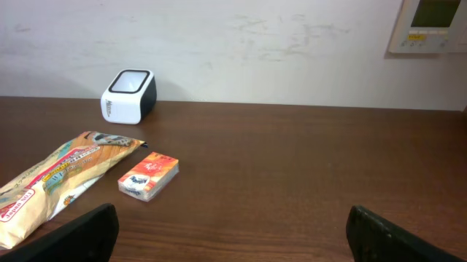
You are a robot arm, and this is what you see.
**Does the packet at (41,191) lie closer than 10 cm to the tips of the claw?
(A) Yes
(B) No**
(B) No

